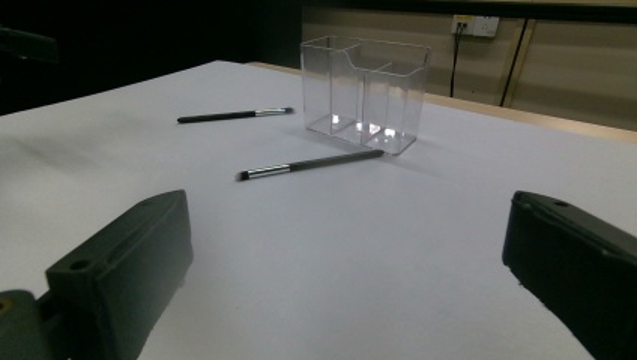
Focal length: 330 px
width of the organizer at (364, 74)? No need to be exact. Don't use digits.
thirteen centimetres
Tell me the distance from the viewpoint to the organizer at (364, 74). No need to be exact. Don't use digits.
thirty-two centimetres
